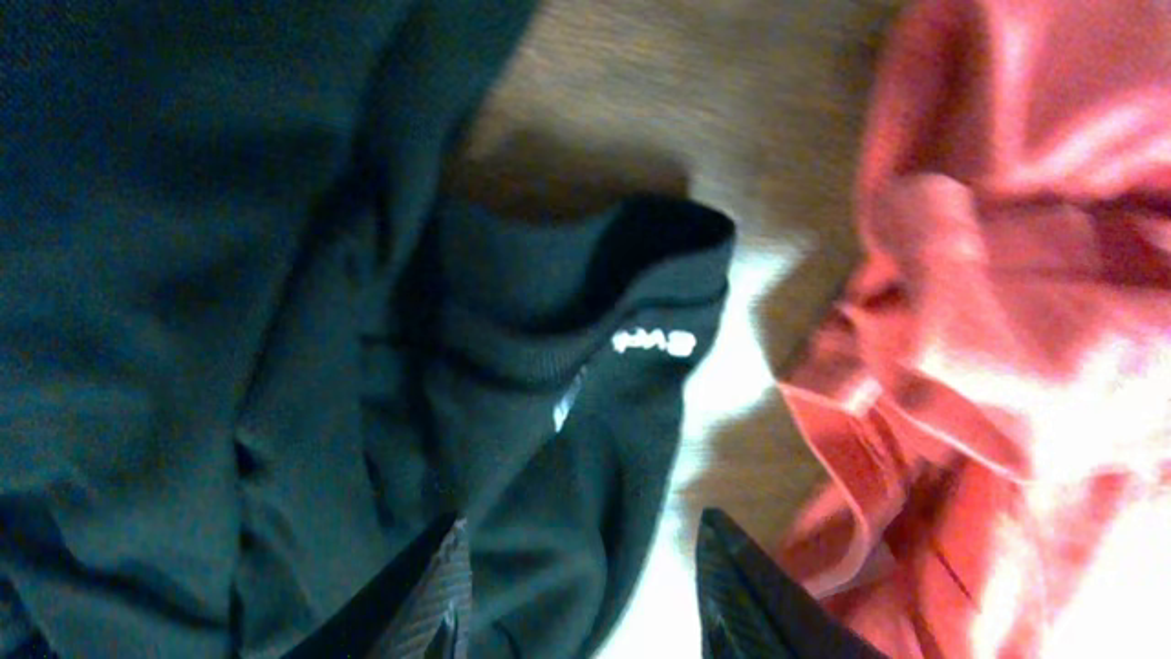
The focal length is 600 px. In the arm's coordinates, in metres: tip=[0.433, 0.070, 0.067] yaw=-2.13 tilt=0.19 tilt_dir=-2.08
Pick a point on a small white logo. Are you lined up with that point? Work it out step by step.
Small white logo: at (677, 341)
Going straight down, the gripper lands at: (545, 390)
Offset right in the image ≈ 0.039 m
Offset up in the image ≈ 0.000 m
Image right, in the arm's axes = (cos(yaw), sin(yaw)) = (cos(-2.13), sin(-2.13)) = (-0.531, -0.848)
Image up, in the arm's axes = (-sin(yaw), cos(yaw)) = (0.848, -0.531)
Move = offset right × image right + offset up × image up = 0.039 × (-0.531, -0.848) + 0.000 × (0.848, -0.531) = (-0.021, -0.033) m
Goal = tip + move = (0.433, 0.070) + (-0.021, -0.033) = (0.412, 0.037) m
Length of the move = √((-0.021)² + (-0.033)²) = 0.039 m
Lined up (within 0.02 m)? 0.039 ≥ 0.02, so no
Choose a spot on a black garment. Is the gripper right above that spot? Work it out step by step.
Black garment: at (306, 348)
Going straight down, the gripper lands at: (545, 390)
Offset right in the image ≈ -0.051 m
Offset up in the image ≈ 0.010 m
Image right, in the arm's axes = (cos(yaw), sin(yaw)) = (cos(-2.13), sin(-2.13)) = (-0.531, -0.848)
Image up, in the arm's axes = (-sin(yaw), cos(yaw)) = (0.848, -0.531)
Move = offset right × image right + offset up × image up = -0.051 × (-0.531, -0.848) + 0.010 × (0.848, -0.531) = (0.036, 0.038) m
Goal = tip + move = (0.433, 0.070) + (0.036, 0.038) = (0.469, 0.108) m
Length of the move = √(0.036² + 0.038²) = 0.052 m
Lined up (within 0.02 m)? 0.052 ≥ 0.02, so no
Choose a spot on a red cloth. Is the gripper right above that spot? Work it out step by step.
Red cloth: at (977, 392)
Going straight down, the gripper lands at: (545, 390)
Offset right in the image ≈ 0.101 m
Offset up in the image ≈ -0.001 m
Image right, in the arm's axes = (cos(yaw), sin(yaw)) = (cos(-2.13), sin(-2.13)) = (-0.531, -0.848)
Image up, in the arm's axes = (-sin(yaw), cos(yaw)) = (0.848, -0.531)
Move = offset right × image right + offset up × image up = 0.101 × (-0.531, -0.848) + (-0.001) × (0.848, -0.531) = (-0.054, -0.085) m
Goal = tip + move = (0.433, 0.070) + (-0.054, -0.085) = (0.379, -0.015) m
Length of the move = √((-0.054)² + (-0.085)²) = 0.101 m
Lined up (within 0.02 m)? 0.101 ≥ 0.02, so no
